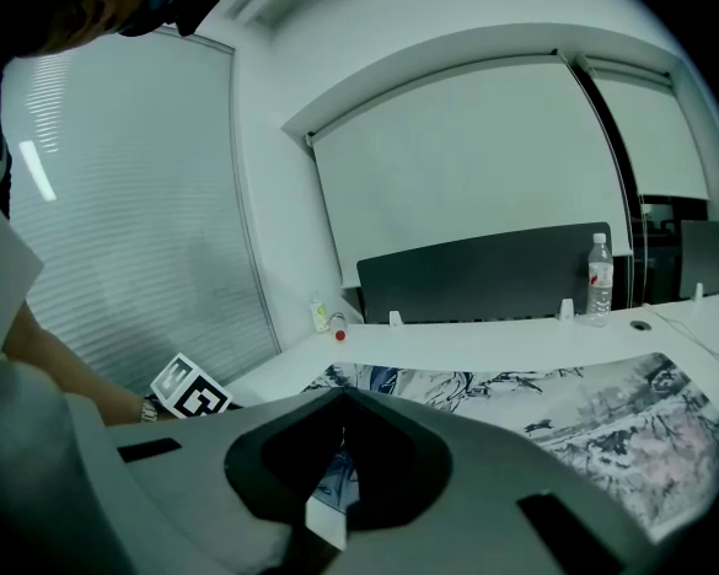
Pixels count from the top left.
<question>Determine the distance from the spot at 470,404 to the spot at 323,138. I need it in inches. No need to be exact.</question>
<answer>45 in</answer>
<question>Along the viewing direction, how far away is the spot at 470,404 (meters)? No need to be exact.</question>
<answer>0.25 m</answer>
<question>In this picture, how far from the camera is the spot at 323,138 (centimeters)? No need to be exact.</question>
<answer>78 cm</answer>
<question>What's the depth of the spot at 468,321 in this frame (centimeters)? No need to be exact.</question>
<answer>52 cm</answer>
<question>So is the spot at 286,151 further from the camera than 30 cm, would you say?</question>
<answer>yes</answer>
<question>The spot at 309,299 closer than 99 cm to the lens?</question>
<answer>yes</answer>
